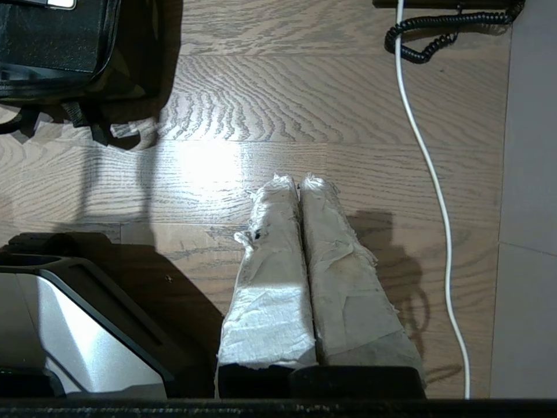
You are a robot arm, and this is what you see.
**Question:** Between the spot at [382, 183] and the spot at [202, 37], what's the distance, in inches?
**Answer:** 14.5 in

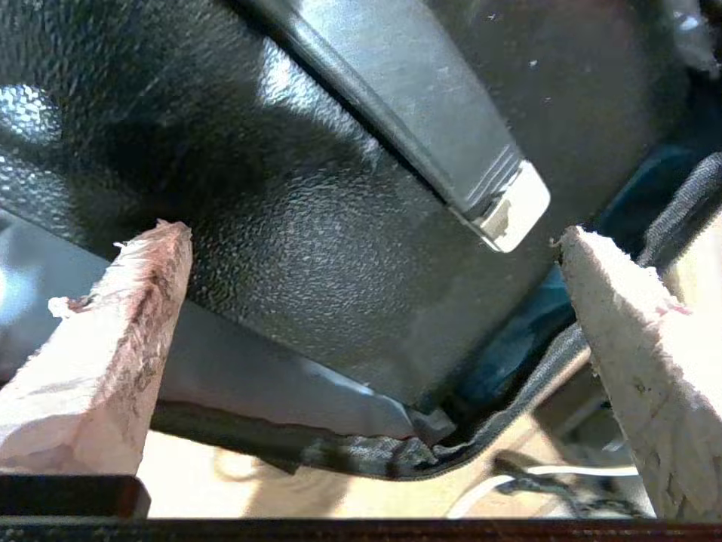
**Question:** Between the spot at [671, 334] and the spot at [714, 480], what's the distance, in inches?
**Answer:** 1.0 in

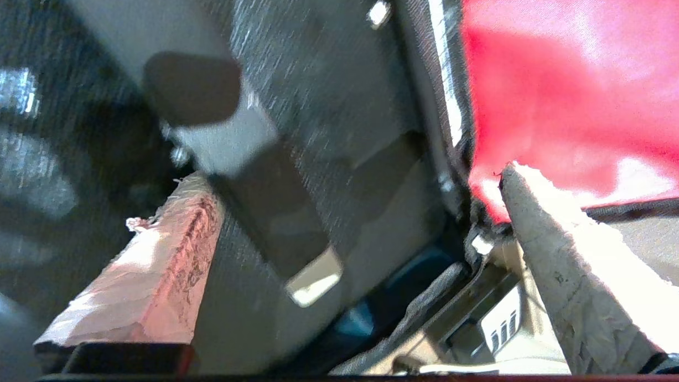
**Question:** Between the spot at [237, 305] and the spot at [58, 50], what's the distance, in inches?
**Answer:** 4.8 in

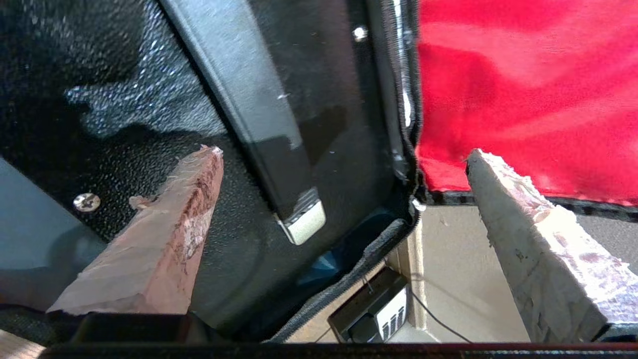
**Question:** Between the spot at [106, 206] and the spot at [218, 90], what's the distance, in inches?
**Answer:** 2.9 in

